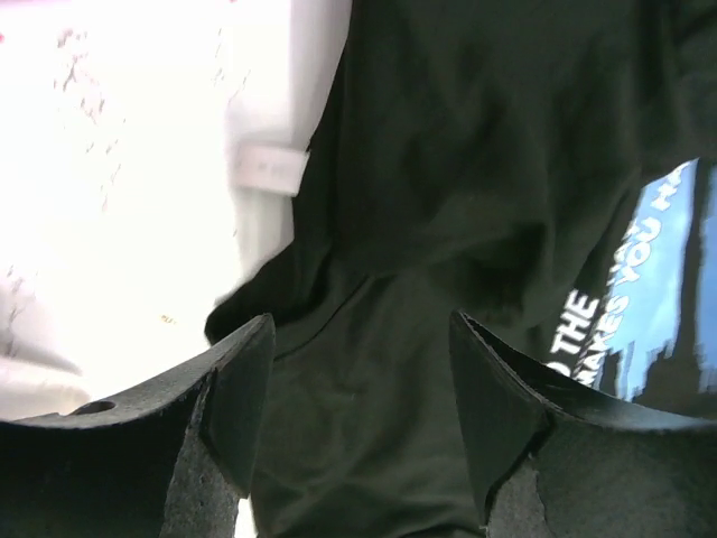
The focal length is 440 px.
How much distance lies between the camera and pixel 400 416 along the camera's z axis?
0.220 meters

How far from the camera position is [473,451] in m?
0.119

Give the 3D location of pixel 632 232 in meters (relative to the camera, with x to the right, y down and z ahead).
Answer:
(0.125, -0.018, 0.203)

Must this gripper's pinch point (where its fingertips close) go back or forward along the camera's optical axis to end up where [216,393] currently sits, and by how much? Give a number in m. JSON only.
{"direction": "back", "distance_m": 0.057}

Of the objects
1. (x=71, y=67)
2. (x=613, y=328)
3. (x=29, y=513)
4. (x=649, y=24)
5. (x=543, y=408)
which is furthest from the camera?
(x=613, y=328)

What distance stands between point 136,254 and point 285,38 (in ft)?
0.315

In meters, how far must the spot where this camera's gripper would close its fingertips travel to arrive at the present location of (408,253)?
0.035

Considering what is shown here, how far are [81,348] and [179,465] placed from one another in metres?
0.134

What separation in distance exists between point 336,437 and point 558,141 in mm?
167

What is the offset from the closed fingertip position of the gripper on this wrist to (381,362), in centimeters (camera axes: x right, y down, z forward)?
(0.9, 2.4, 5.5)

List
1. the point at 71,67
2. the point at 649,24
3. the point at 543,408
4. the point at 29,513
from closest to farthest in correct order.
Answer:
the point at 29,513, the point at 543,408, the point at 71,67, the point at 649,24

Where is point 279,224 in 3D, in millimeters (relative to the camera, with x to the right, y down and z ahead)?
(-33, -18, 172)

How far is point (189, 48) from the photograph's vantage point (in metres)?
0.142

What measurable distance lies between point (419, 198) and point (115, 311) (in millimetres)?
127

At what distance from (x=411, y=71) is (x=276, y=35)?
1.84 inches

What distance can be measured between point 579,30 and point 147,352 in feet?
0.678

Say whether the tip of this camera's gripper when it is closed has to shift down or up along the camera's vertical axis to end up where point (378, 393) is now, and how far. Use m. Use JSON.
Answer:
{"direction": "down", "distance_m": 0.041}

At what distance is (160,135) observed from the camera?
151 mm

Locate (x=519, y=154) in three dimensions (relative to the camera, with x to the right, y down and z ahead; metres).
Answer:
(0.055, -0.041, 0.154)

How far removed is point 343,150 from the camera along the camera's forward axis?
0.502 ft

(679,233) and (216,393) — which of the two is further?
(679,233)

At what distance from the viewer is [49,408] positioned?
167 mm

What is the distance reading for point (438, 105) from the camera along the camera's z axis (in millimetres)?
150

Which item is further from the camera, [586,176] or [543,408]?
[586,176]

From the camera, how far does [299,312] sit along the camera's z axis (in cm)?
18.1

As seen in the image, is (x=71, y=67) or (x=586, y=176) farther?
(x=586, y=176)

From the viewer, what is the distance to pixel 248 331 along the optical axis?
12.7 cm
